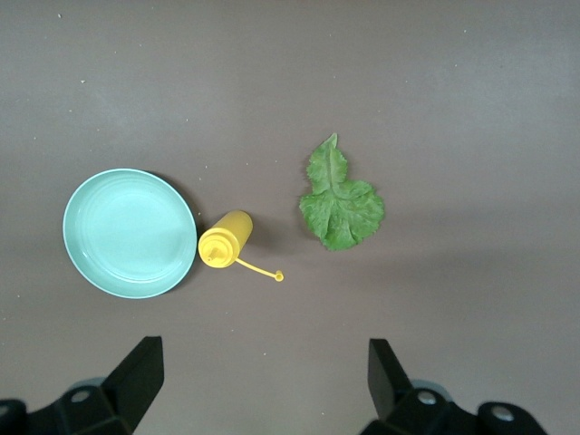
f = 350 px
In the gripper's forward direction, the gap from the tips to the green lettuce leaf measures 36.8 centimeters.
To land the fingertips on the yellow squeeze bottle, translate the gripper 6.5 centimeters to the left, 0.7 centimeters up and 23.0 centimeters forward.
Before approaching the green lettuce leaf, the arm must first move 9.0 centimeters to the right and 3.0 centimeters up.
The sideways correction needed to align the end effector with the mint-green plate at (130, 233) is 23.5 centimeters to the left.
